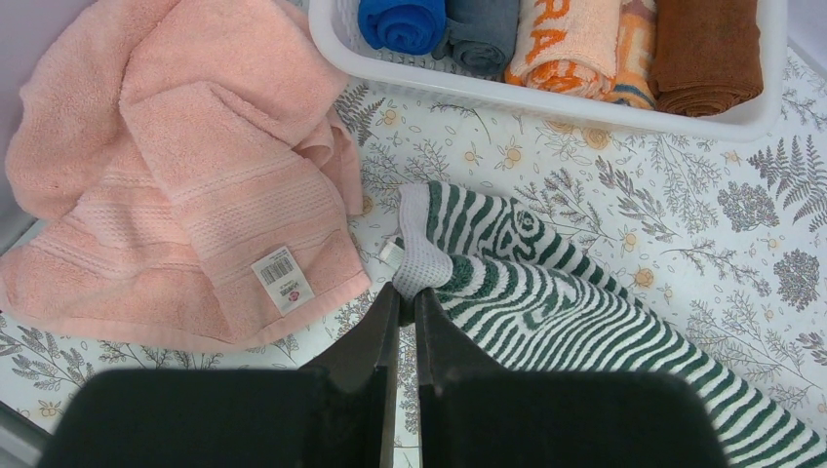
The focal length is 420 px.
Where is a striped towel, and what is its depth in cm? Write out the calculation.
Pixel: (564, 62)
Endpoints: (517, 43), (614, 50)
Size in pixels = sqrt((614 - 517)^2 + (50 - 43)^2) = 97 px
Actual size ≈ 7.1 cm
Distance from the camera = focal length * actual size / size in pixels = 420 * 7.1 / 97 = 30.7 cm
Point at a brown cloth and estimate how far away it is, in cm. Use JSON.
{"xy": [704, 78], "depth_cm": 30.1}
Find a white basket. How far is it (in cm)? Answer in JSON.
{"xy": [397, 73], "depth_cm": 26.1}
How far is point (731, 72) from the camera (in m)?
0.299
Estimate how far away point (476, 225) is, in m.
0.281
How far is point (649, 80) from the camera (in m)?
0.332
